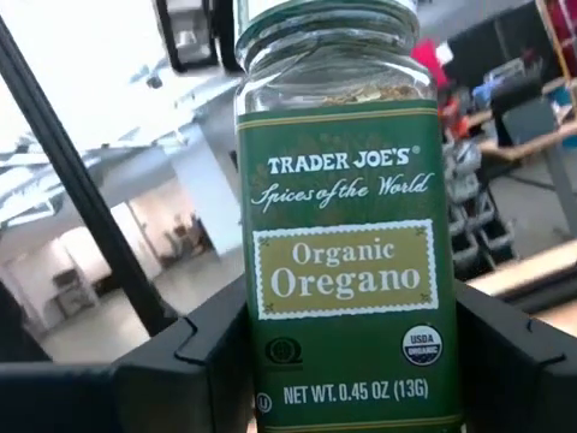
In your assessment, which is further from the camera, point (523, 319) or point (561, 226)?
point (561, 226)

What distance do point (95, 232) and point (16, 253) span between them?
15.105ft

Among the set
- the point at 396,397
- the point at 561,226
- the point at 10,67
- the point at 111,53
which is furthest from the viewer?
the point at 111,53

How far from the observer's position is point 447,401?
0.233ft

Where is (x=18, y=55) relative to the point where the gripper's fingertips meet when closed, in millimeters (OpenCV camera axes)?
(-438, -271, 515)

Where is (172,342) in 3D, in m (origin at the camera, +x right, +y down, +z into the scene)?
(-0.019, 0.021, 0.065)

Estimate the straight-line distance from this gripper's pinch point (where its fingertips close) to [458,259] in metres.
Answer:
2.246

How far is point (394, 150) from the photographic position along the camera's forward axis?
0.240ft

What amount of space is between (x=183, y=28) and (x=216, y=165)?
4.539 metres

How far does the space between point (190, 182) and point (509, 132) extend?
352.2cm

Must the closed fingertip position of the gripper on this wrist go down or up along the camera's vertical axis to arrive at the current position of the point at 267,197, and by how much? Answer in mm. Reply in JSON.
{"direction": "up", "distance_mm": 23}

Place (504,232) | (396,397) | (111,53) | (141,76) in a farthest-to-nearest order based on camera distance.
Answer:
(141,76)
(111,53)
(504,232)
(396,397)

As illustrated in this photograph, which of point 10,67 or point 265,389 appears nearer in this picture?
point 265,389

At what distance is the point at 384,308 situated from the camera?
0.233 ft

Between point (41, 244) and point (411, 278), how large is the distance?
515.3 centimetres

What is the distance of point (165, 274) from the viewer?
462.9 centimetres

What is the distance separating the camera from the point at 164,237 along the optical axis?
15.058 ft

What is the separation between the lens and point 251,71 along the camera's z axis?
8.2 centimetres

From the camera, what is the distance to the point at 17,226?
435.4 cm

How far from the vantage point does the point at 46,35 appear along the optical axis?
3327 millimetres

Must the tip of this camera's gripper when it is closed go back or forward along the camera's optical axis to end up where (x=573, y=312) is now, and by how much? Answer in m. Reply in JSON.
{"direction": "forward", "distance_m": 0.433}

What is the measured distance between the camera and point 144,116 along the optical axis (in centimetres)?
451.8

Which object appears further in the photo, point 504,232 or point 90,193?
point 504,232

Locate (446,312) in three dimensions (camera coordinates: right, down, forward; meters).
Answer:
(0.030, 0.018, 0.071)

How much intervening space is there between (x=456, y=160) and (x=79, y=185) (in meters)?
1.923

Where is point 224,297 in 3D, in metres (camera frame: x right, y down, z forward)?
(-0.014, 0.018, 0.085)

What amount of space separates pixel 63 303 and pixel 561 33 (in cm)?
609.4
